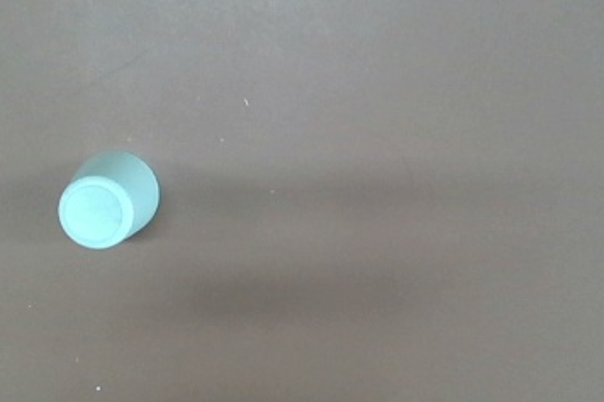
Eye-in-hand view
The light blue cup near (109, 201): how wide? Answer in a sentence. I'd put it at 6.3 centimetres.
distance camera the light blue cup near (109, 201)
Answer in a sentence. It's 48.5 centimetres away.
